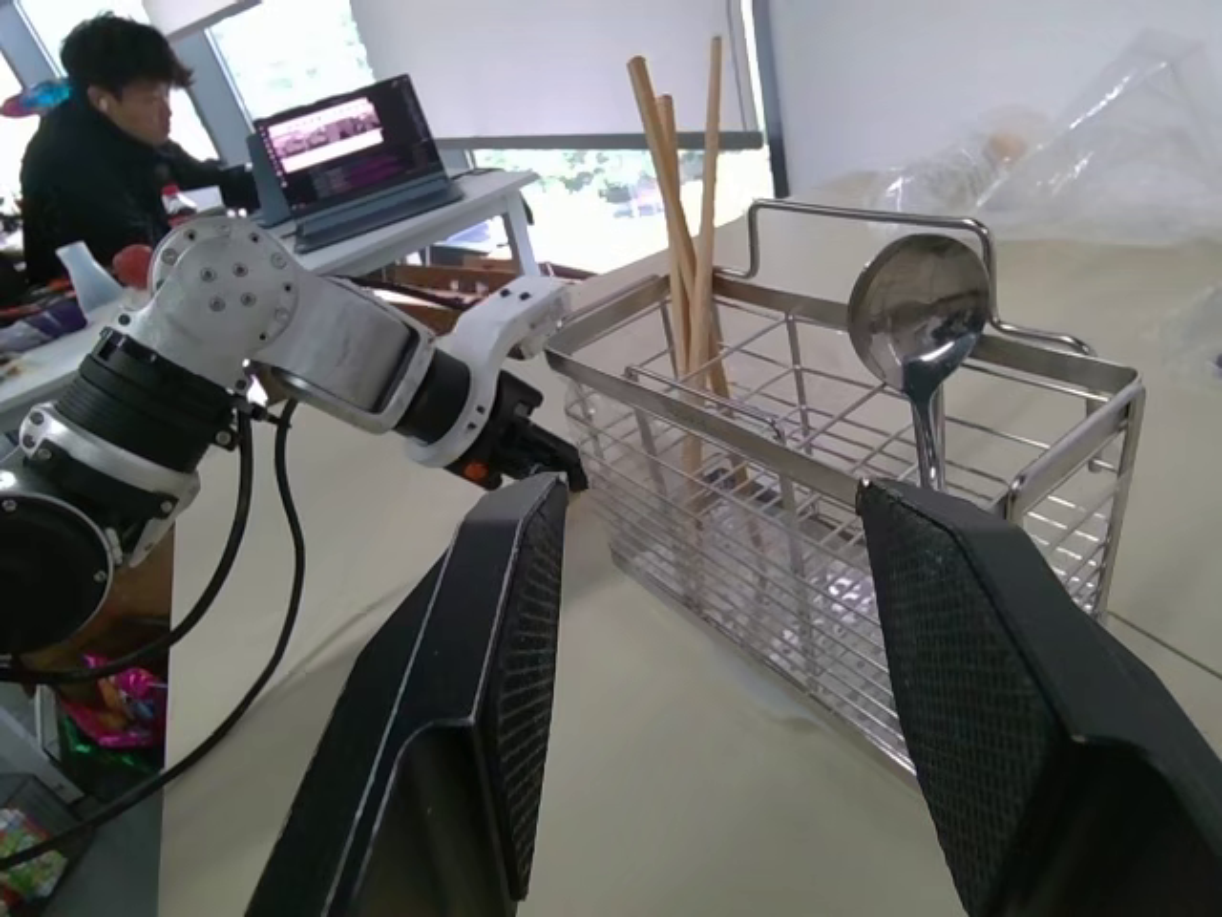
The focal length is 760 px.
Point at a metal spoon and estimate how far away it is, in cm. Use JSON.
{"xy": [919, 304], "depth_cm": 23.8}
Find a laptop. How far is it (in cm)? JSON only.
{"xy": [354, 161], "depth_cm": 145.8}
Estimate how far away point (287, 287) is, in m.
0.303
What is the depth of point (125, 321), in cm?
29.6
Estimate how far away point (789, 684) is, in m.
0.307
